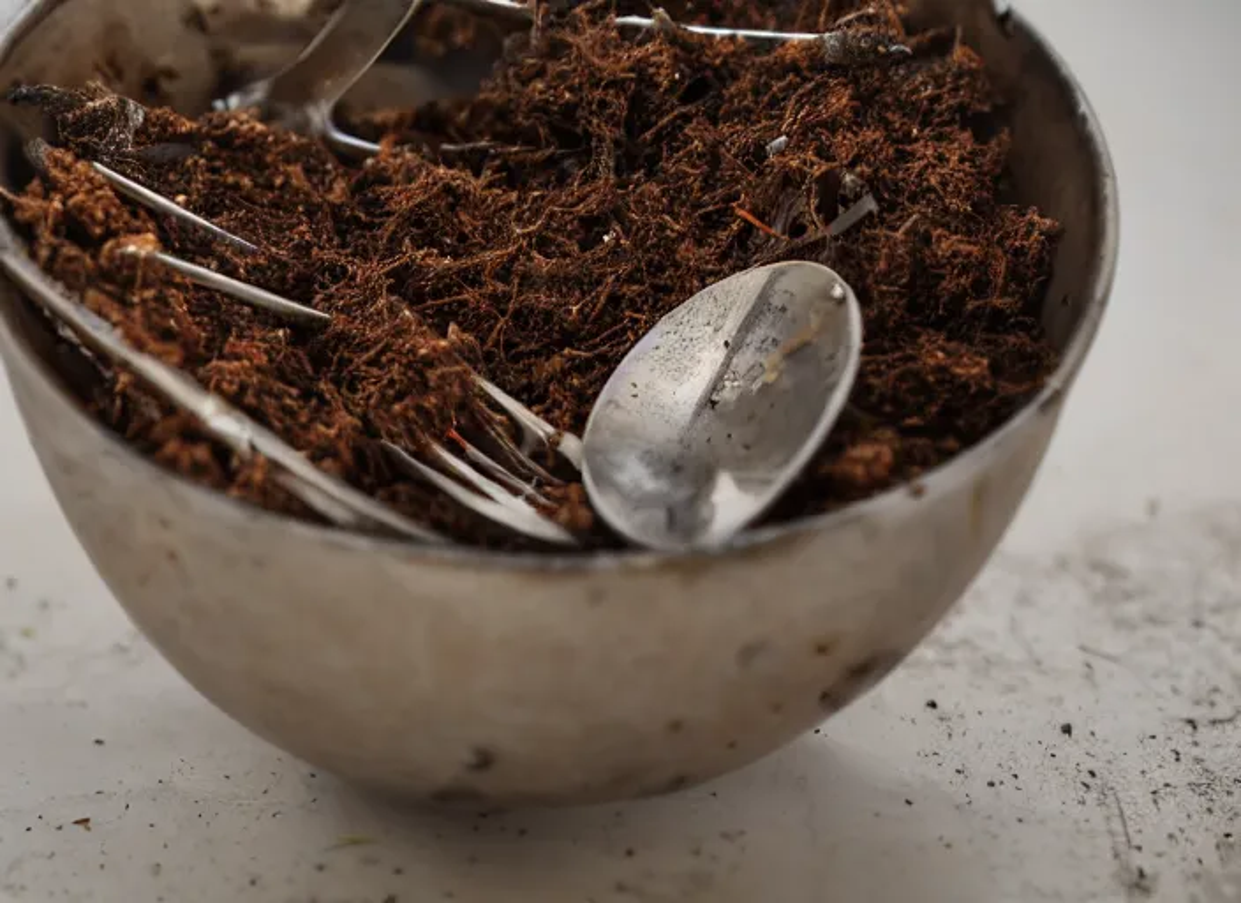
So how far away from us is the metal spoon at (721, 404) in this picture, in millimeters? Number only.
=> 389
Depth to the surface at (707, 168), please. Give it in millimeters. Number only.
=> 424
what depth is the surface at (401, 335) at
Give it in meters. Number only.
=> 0.386
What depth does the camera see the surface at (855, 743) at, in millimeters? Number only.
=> 454
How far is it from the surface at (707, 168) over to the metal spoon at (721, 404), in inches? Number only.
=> 2.2
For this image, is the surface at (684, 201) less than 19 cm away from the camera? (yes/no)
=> No.
